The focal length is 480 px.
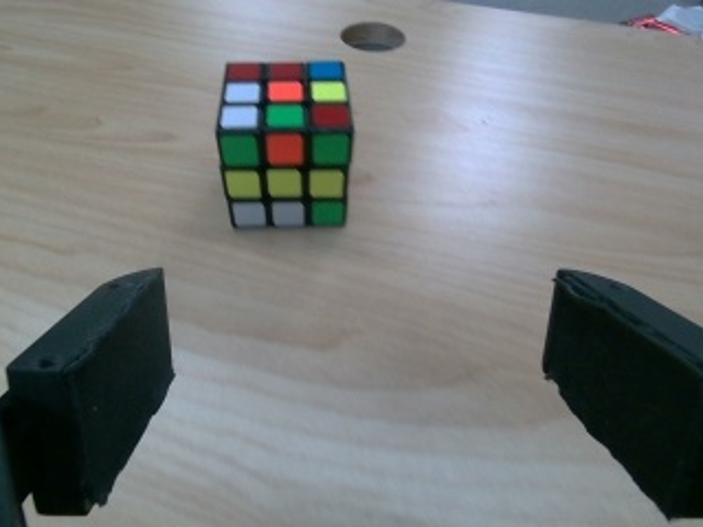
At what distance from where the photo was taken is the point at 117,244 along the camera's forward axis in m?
0.219

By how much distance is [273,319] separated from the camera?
0.199 metres

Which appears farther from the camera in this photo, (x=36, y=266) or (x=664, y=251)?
(x=664, y=251)

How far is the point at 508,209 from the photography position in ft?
0.823

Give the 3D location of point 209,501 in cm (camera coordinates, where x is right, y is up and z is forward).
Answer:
(-4.7, -7.8, 15.3)

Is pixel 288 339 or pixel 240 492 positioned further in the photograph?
pixel 288 339

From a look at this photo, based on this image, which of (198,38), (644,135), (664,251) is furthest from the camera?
(198,38)

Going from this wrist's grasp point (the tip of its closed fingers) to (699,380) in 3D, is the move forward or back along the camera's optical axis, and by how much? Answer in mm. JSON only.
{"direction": "back", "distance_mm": 48}

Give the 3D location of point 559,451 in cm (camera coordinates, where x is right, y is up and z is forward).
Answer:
(7.2, -6.6, 17.2)

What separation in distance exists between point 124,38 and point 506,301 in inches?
13.07

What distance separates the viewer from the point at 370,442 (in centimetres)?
16.9

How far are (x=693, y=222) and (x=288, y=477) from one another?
0.233 m

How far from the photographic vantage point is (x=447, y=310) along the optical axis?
0.208 metres

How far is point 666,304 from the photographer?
0.713 feet

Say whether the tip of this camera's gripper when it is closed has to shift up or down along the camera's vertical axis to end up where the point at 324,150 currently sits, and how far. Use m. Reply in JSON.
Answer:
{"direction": "up", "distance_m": 0.054}

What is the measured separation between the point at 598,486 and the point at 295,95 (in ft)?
0.612

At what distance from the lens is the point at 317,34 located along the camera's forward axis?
365mm

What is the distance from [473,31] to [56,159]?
31.5 centimetres

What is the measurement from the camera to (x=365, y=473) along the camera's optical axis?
0.162 metres

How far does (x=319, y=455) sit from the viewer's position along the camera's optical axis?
16.5 centimetres

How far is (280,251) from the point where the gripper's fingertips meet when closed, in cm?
11.6

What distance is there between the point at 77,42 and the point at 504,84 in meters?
0.310

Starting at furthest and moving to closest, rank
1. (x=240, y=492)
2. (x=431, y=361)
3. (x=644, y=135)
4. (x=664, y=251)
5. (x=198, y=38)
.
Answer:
(x=198, y=38) > (x=644, y=135) > (x=664, y=251) > (x=431, y=361) > (x=240, y=492)

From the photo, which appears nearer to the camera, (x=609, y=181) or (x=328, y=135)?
(x=328, y=135)

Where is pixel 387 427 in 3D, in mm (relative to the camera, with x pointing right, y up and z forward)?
(13, -59, 173)

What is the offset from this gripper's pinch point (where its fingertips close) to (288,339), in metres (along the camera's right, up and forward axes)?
(-0.026, -0.024, 0.081)

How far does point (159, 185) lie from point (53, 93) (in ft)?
0.413
